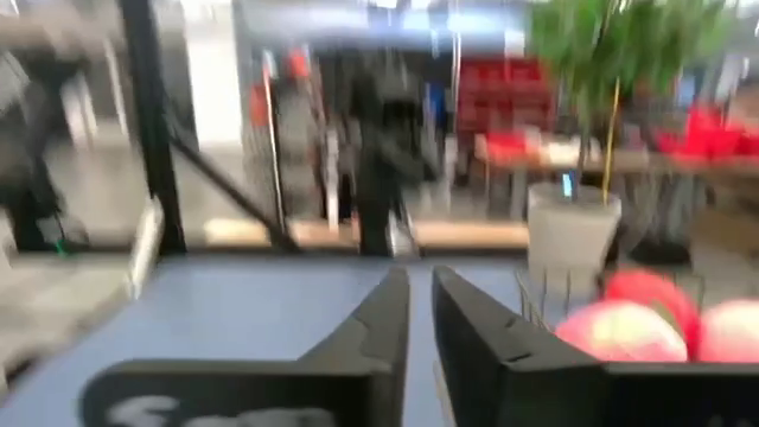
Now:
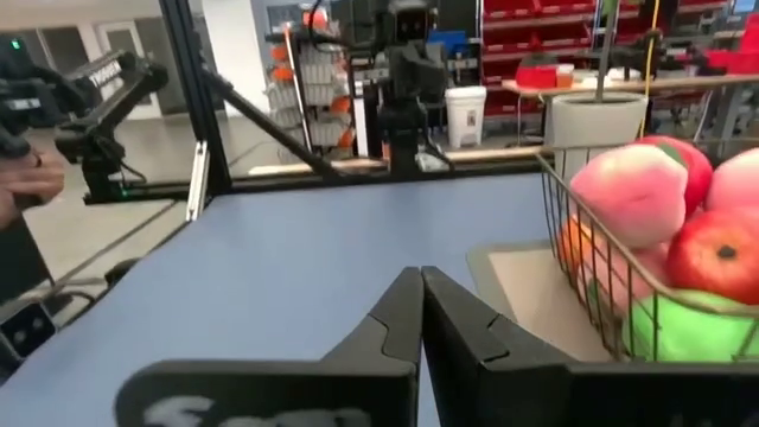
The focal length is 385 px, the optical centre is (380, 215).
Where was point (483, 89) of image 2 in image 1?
[455, 151]
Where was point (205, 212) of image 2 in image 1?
[151, 284]
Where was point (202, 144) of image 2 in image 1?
[153, 198]
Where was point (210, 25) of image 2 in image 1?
[192, 59]
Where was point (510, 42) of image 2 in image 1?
[483, 109]
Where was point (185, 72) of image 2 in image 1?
[148, 128]
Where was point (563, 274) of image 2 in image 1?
hidden
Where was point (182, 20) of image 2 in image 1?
[152, 76]
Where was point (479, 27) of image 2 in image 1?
[455, 93]
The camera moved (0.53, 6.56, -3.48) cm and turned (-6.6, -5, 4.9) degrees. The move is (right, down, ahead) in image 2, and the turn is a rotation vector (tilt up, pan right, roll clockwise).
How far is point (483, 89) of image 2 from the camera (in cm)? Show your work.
Match in image 1: (455, 151)
Lens distortion: small
Without the rotation = (455, 151) rotated by (6.6, 5, -4.9) degrees = (485, 94)
Parallax in y = 94 − 89 = 5 px, too small to triangulate
Depth by eye ≈ 375.3 cm
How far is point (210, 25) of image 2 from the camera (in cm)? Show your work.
Match in image 1: (192, 59)
Lens distortion: small
Without the rotation = (192, 59) rotated by (6.6, 5, -4.9) degrees = (209, 28)
Parallax in y = 28 − 25 = 3 px, too small to triangulate
Depth by eye ≈ 488.6 cm
